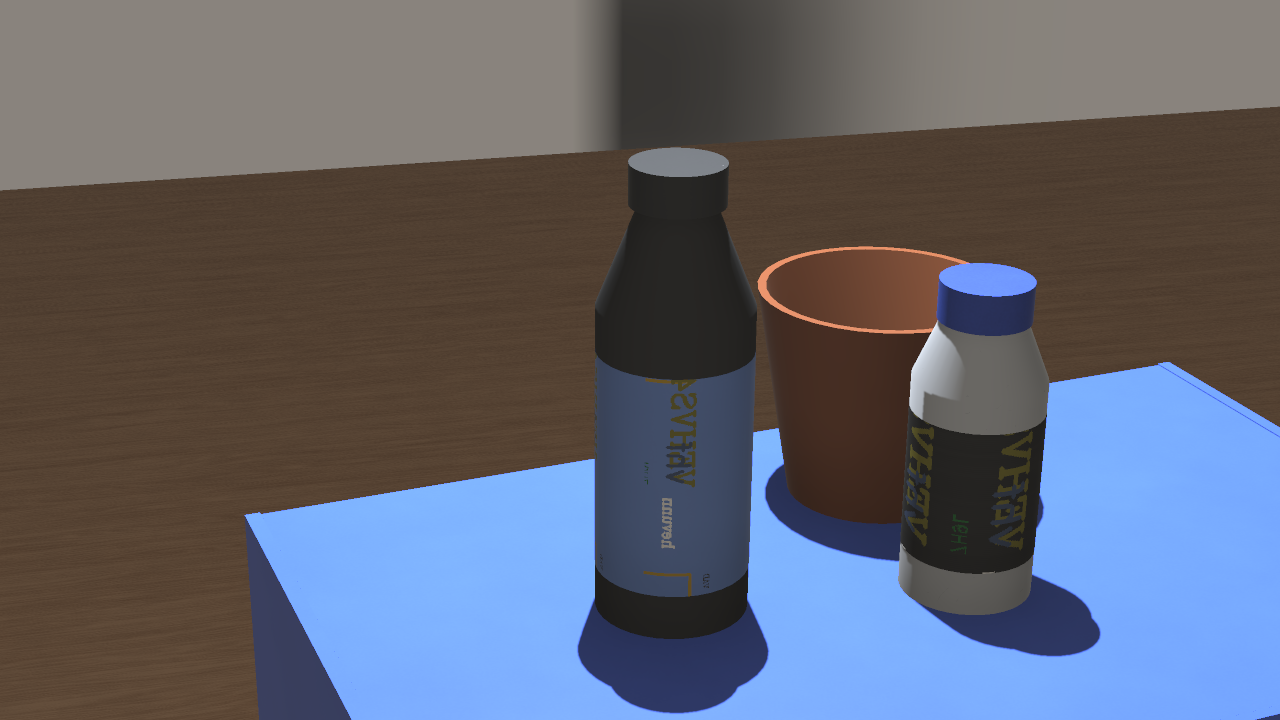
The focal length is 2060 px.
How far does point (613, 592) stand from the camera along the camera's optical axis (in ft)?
2.131

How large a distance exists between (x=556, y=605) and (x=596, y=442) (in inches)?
2.37

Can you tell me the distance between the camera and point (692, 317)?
0.607 meters

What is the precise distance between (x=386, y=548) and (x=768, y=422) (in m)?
3.336

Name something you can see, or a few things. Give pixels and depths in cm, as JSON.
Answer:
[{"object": "bottle", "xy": [975, 446], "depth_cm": 64.0}]

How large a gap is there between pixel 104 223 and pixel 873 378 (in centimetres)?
463.6

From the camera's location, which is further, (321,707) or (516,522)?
(516,522)

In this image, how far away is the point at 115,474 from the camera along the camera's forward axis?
12.390 ft

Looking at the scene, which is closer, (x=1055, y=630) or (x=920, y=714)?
(x=920, y=714)

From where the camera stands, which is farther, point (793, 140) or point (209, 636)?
point (793, 140)

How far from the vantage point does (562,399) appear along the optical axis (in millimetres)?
4114

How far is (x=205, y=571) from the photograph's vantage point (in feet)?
11.272

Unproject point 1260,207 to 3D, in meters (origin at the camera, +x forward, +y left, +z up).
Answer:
(5.300, -1.593, 0.392)

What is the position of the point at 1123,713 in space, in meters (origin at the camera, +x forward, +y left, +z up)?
(0.609, -0.143, -0.104)

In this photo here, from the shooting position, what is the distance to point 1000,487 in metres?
0.645

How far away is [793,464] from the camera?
2.396 ft

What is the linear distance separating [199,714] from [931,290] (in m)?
2.458

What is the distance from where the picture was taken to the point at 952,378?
637 millimetres
